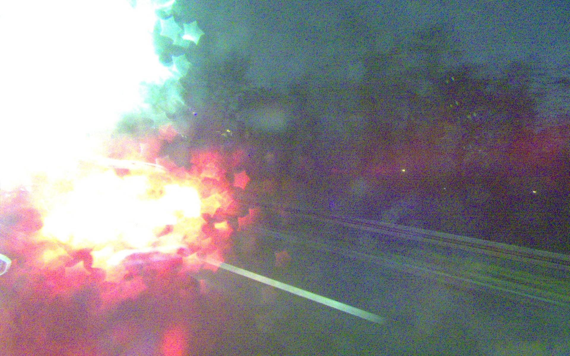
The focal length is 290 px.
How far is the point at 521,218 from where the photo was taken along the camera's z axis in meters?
11.7

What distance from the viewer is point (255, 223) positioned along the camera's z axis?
942cm

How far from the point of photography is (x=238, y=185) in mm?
22967

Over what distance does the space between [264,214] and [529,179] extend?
13577 millimetres

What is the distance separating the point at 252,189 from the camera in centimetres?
2140

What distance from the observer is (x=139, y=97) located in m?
15.1

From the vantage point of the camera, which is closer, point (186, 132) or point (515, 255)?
point (515, 255)

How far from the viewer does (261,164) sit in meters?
21.5

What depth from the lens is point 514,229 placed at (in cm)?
1230

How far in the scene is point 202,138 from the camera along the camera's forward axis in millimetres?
13570

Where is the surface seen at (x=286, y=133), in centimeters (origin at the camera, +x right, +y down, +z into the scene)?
(4, -373, 2155)

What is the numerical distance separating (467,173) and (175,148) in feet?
101

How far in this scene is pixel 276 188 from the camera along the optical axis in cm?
2112

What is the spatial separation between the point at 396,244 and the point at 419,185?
14.8ft

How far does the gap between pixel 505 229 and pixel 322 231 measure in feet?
31.7

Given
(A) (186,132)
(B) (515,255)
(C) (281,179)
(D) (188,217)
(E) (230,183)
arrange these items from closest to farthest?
(D) (188,217), (B) (515,255), (A) (186,132), (C) (281,179), (E) (230,183)

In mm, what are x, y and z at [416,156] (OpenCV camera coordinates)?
(6537, -1416, 14657)

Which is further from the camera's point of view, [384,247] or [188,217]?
[384,247]

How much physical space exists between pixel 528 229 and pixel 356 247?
991 cm

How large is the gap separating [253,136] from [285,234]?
593 inches

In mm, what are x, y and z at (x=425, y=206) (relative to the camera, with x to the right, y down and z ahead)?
(6747, 940, 14165)

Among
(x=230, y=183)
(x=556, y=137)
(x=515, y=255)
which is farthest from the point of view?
(x=230, y=183)

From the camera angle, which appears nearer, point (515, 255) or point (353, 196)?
point (515, 255)
